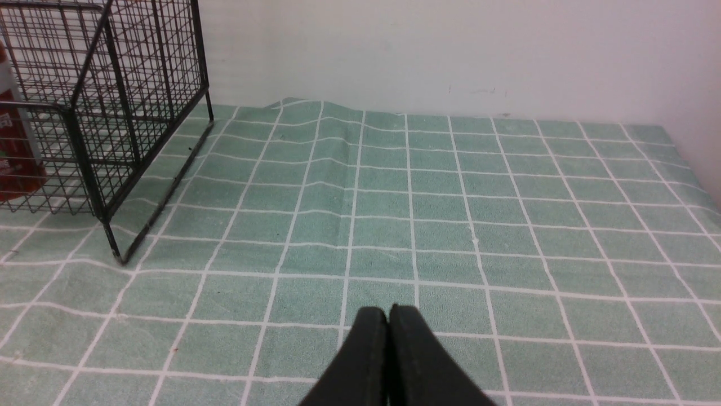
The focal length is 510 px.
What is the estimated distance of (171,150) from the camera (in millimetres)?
499

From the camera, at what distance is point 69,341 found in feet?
1.02

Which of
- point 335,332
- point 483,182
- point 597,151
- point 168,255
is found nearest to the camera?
point 335,332

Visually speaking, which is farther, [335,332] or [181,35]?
[181,35]

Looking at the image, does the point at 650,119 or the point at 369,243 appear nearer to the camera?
the point at 369,243

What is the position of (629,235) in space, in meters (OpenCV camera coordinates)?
(0.217, 0.019, 0.431)

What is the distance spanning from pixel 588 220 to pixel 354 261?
21.2 centimetres

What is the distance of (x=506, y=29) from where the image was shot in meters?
0.54

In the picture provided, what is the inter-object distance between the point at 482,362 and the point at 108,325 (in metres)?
0.24

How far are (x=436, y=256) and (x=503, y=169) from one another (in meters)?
0.16

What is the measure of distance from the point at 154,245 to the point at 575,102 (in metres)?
0.47

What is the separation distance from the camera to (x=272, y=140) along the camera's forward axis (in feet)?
1.73

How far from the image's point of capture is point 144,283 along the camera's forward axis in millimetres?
355

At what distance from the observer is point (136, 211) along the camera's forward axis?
0.42m

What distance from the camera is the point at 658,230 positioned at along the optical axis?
44.0 centimetres

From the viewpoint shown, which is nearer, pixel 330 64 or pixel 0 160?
pixel 0 160

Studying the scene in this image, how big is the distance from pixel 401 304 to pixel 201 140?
0.948ft

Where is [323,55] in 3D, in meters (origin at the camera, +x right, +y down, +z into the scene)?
(-0.053, -0.172, 0.562)

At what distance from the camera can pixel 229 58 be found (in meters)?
0.57

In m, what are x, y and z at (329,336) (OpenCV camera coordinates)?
(-0.026, 0.079, 0.325)

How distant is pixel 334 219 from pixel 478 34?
0.890 ft

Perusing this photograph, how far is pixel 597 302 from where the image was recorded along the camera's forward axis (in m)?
0.37

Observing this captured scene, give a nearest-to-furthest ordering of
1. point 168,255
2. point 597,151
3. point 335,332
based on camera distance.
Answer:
1. point 335,332
2. point 168,255
3. point 597,151
